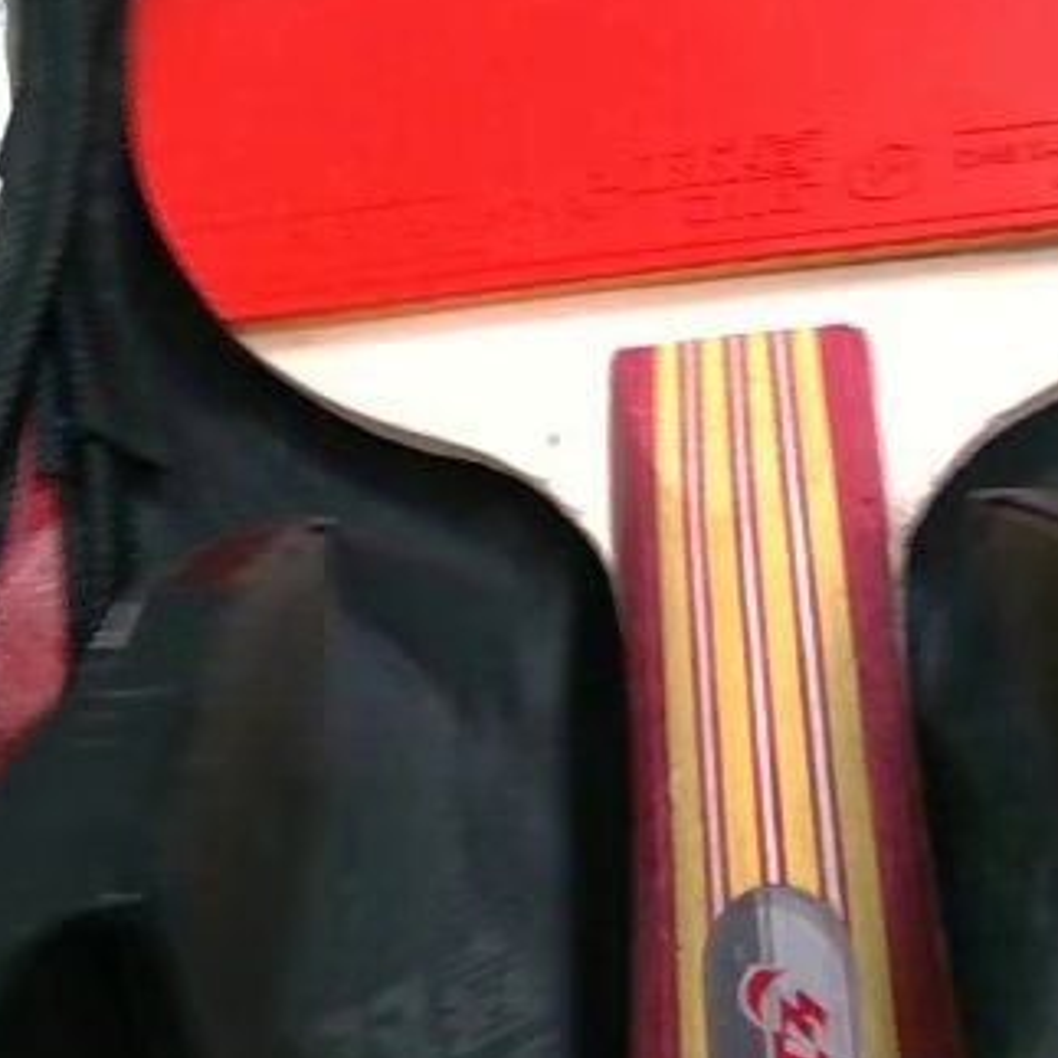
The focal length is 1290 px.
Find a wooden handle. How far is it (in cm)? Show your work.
Pixel: (764, 663)
Endpoints: (637, 760), (905, 750)
Apparent size = sqrt((905 - 637)**2 + (760 - 750)**2) = 268 px
Real size ~ 2.2 cm
Distance = focal length * real size / apparent size = 1290 * 2.2 / 268 = 10.6 cm
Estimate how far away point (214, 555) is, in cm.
10.0
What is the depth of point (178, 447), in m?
0.134
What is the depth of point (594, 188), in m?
0.135
